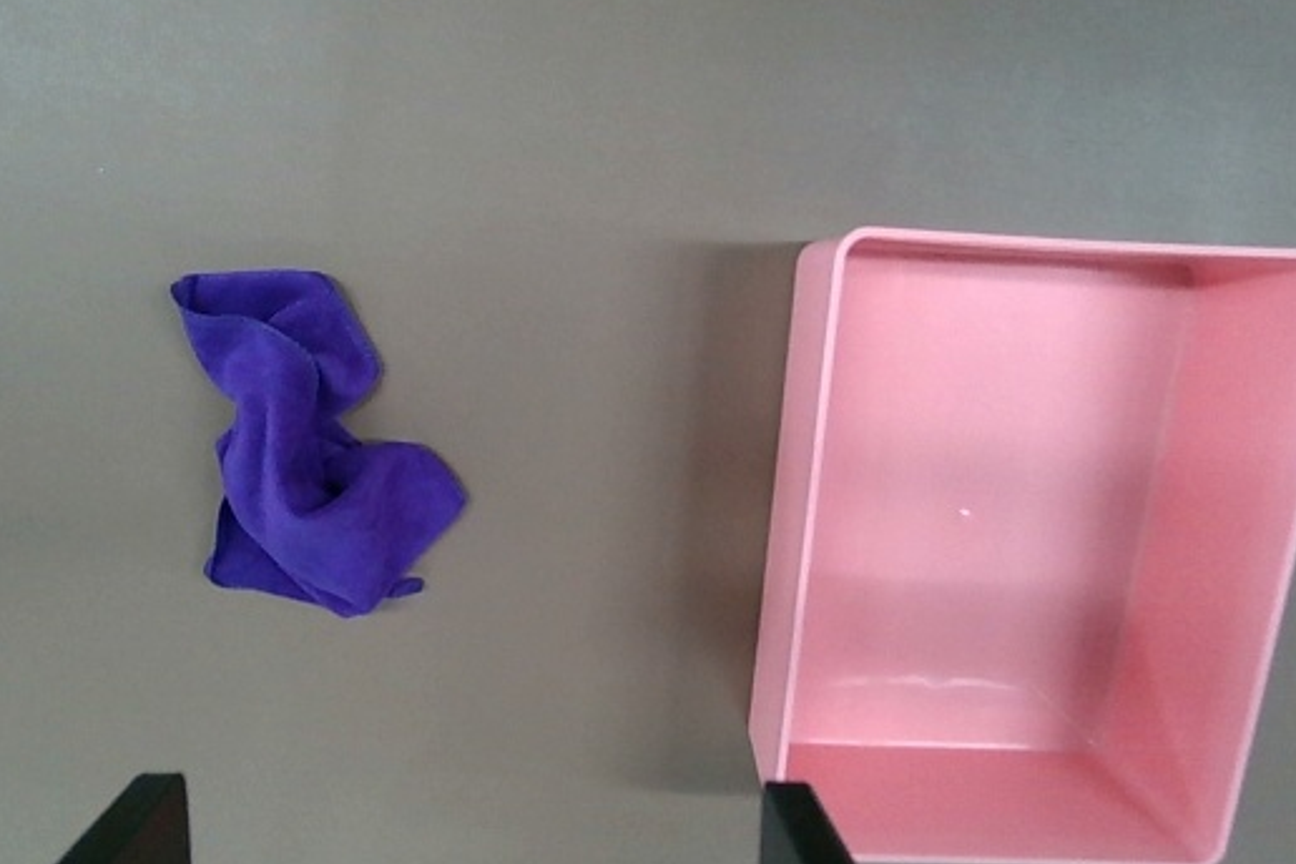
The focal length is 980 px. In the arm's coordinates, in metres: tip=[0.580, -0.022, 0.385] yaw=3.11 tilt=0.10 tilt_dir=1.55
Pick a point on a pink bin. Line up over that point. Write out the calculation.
Pink bin: pixel (794, 596)
Going straight down, the gripper lands at: (521, 405)
Gap right in the image ≈ 0.135 m
Gap up in the image ≈ -0.081 m
Image right, in the arm's axes = (cos(yaw), sin(yaw)) = (cos(3.11), sin(3.11)) = (-1.000, 0.032)
Image up, in the arm's axes = (-sin(yaw), cos(yaw)) = (-0.032, -1.000)
Move = gap right * image right + gap up * image up = 0.135 * (-1.000, 0.032) + (-0.081) * (-0.032, -1.000) = (-0.132, 0.085) m
Goal = tip + move = (0.580, -0.022) + (-0.132, 0.085) = (0.448, 0.063) m
Distance to move = sqrt((-0.132)^2 + 0.085^2) = 0.157 m
Already lined up (within 0.02 m)? 0.157 >= 0.02, so no
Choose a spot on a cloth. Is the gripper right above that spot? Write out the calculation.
Cloth: pixel (312, 475)
Going straight down, the gripper lands at: (521, 405)
Gap right in the image ≈ -0.110 m
Gap up in the image ≈ -0.029 m
Image right, in the arm's axes = (cos(yaw), sin(yaw)) = (cos(3.11), sin(3.11)) = (-1.000, 0.032)
Image up, in the arm's axes = (-sin(yaw), cos(yaw)) = (-0.032, -1.000)
Move = gap right * image right + gap up * image up = -0.110 * (-1.000, 0.032) + (-0.029) * (-0.032, -1.000) = (0.111, 0.025) m
Goal = tip + move = (0.580, -0.022) + (0.111, 0.025) = (0.691, 0.003) m
Distance to move = sqrt(0.111^2 + 0.025^2) = 0.114 m
Lined up (within 0.02 m)? 0.114 >= 0.02, so no
